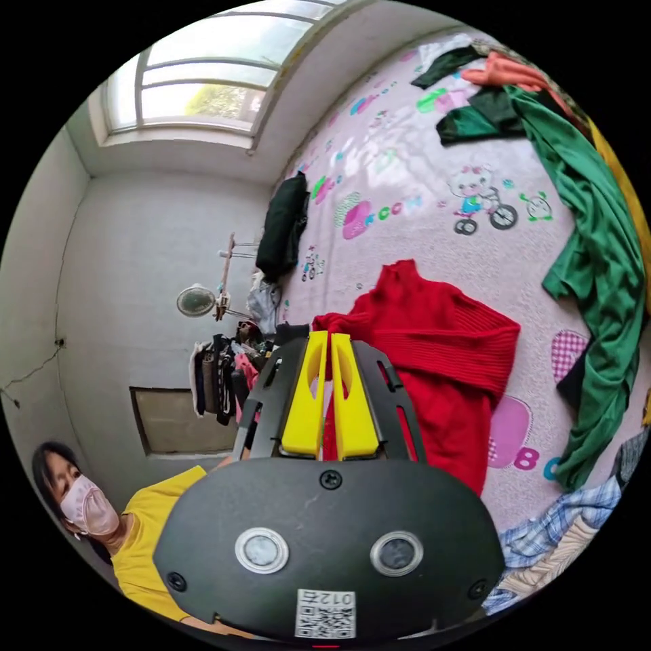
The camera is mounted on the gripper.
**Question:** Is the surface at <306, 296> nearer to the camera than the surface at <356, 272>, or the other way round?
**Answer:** The surface at <356, 272>

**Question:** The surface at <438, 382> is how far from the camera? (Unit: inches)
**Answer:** 10.6 inches

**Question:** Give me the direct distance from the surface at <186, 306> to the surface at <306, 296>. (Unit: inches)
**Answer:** 26.1 inches

